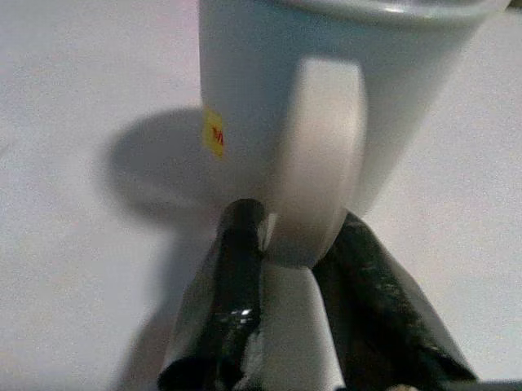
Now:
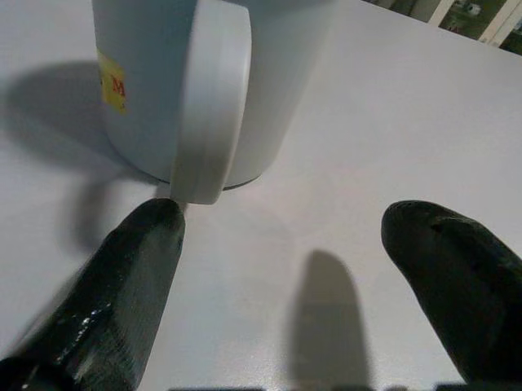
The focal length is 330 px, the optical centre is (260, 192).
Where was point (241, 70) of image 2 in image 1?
moved
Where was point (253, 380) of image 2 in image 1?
out of view
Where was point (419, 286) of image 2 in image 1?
on the gripper
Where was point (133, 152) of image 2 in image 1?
[233, 194]
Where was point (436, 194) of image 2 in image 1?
out of view
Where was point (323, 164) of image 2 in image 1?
[423, 189]
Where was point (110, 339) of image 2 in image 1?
on the gripper
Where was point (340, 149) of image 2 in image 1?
[439, 169]
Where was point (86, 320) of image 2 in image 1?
on the gripper
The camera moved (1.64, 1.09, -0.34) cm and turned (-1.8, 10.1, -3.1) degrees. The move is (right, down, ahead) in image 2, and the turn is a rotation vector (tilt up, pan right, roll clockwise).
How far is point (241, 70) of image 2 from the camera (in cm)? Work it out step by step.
In image 1: it moved, so can't triangulate
Estimated depth ~ 6.9 cm
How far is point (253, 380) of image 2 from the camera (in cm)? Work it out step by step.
In image 1: out of view, so can't triangulate
Estimated depth ~ 9.1 cm
